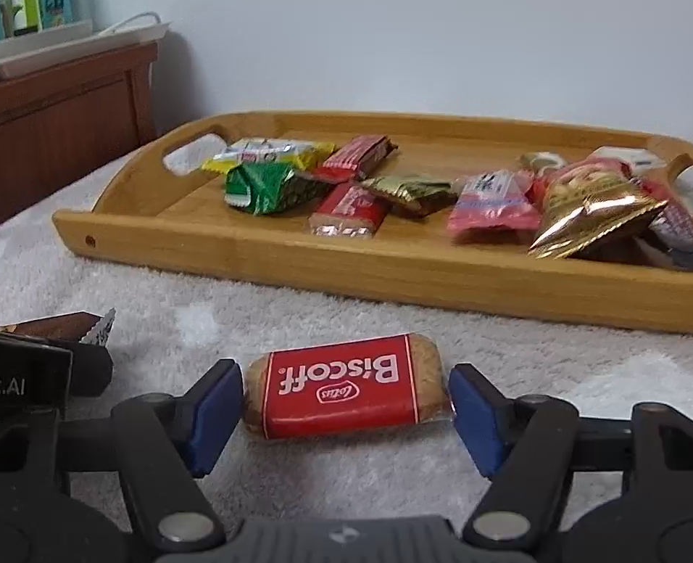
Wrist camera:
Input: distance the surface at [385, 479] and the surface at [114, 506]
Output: I'd say 8.1 cm.
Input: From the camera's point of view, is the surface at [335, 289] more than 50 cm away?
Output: No.
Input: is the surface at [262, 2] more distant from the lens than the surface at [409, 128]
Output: Yes.
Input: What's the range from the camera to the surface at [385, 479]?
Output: The camera is 15.7 cm from the surface at [385, 479].
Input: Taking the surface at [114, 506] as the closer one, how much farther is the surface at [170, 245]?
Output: The gap is 12.0 cm.
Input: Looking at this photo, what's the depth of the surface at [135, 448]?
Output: Maybe 7.8 cm.
